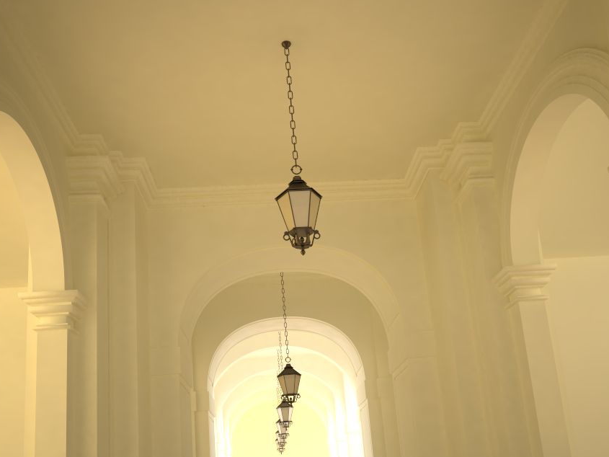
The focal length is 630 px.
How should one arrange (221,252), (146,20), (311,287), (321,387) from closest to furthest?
(146,20) → (221,252) → (311,287) → (321,387)

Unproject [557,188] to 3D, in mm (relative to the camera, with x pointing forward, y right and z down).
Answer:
(11865, 4694, -733)

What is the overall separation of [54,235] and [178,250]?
2740mm

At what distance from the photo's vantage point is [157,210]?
34.8 feet

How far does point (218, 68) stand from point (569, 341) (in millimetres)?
10974

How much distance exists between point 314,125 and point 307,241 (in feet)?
9.97

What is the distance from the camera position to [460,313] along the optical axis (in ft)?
29.9

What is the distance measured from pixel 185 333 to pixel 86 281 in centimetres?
266

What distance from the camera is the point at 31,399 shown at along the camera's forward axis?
7599 millimetres

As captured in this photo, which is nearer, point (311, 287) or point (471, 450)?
point (471, 450)

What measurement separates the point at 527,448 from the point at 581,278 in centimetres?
884

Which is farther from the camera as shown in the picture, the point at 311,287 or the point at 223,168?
the point at 311,287

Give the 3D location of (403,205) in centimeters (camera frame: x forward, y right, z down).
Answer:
(1087, 169, -39)

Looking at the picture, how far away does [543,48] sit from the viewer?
7.53 m

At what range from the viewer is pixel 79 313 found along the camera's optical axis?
26.0 feet

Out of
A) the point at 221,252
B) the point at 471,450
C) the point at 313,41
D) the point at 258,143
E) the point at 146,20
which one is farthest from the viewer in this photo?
the point at 221,252

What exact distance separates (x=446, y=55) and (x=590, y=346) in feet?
31.9

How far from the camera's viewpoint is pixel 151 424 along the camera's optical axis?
30.2ft

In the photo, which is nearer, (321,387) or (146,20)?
(146,20)

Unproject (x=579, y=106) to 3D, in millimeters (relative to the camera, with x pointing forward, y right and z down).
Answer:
(9402, 3969, -1735)

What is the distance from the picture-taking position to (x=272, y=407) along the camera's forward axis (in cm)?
3519

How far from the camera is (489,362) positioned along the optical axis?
8.39 m

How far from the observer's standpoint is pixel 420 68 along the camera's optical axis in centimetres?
819
